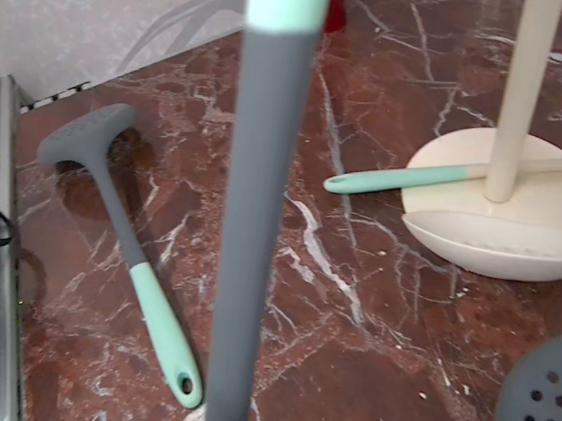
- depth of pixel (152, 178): 460 millimeters
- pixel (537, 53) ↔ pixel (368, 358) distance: 203 millimeters
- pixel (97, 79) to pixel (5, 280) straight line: 329 millimeters
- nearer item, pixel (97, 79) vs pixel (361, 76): Pixel (361, 76)
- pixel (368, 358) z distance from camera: 334 millimeters
